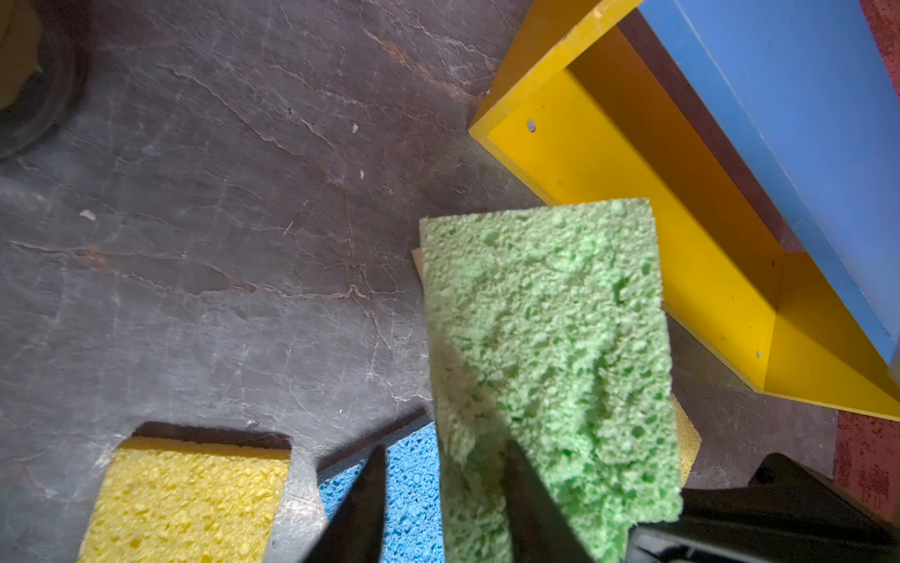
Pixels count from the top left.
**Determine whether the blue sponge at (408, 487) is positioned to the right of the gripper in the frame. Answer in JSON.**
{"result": false}

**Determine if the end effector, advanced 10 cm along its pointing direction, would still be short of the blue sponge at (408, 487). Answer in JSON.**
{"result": false}

